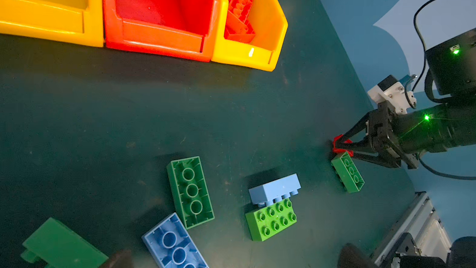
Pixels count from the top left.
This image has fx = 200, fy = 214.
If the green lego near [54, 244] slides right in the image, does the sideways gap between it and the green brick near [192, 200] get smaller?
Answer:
yes
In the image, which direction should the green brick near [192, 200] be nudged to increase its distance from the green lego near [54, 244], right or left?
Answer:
right
